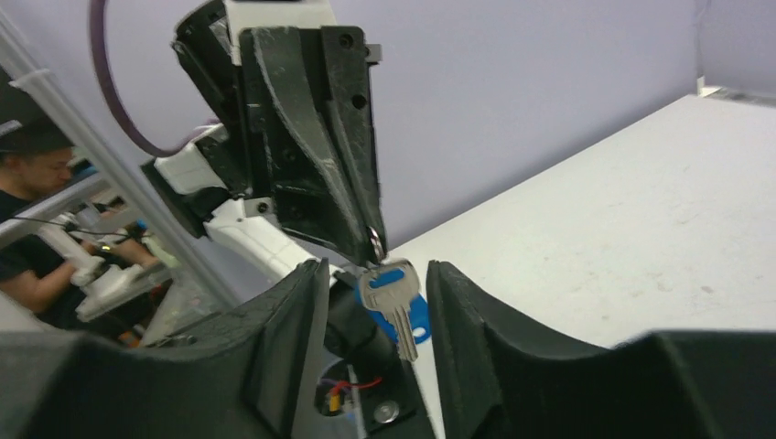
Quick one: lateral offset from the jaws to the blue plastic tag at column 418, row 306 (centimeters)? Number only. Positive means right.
+1.7
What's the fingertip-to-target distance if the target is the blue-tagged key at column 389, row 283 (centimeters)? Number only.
0.9
